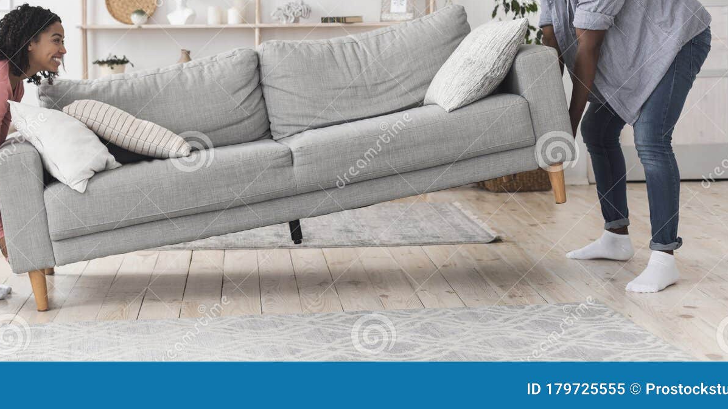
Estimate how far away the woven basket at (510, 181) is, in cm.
471.9
